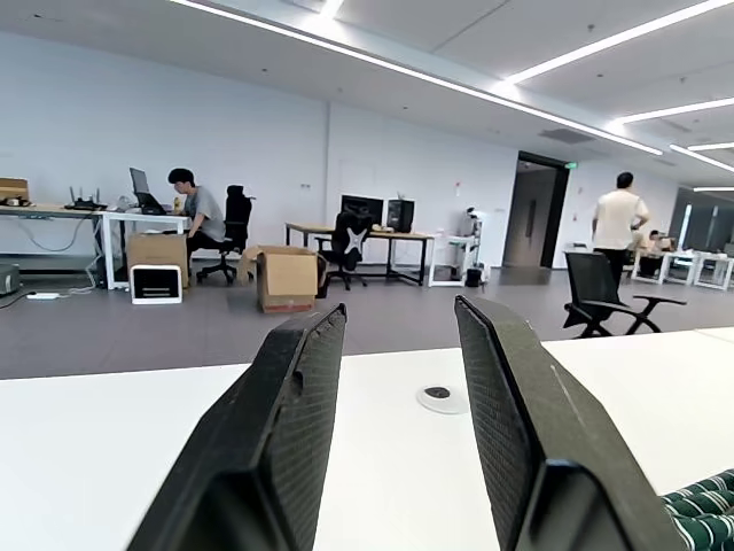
Okay, point (498, 375) versus point (122, 382): which one's closer to the camera? -> point (498, 375)
Say which is more distant from the camera: point (509, 400) or point (416, 398). -> point (416, 398)
i need the depth for point (335, 350)
(Unit: centimetres) -> roughly 8.8 cm
Distance of point (260, 383) from the lens in centimetres? -> roughly 6.1 cm
What's the spatial distance between point (335, 350) and point (260, 383) in centimetres? -> roughly 2.8 cm
camera to point (302, 387) distance pls
(Unit: centimetres) -> roughly 6.6 cm
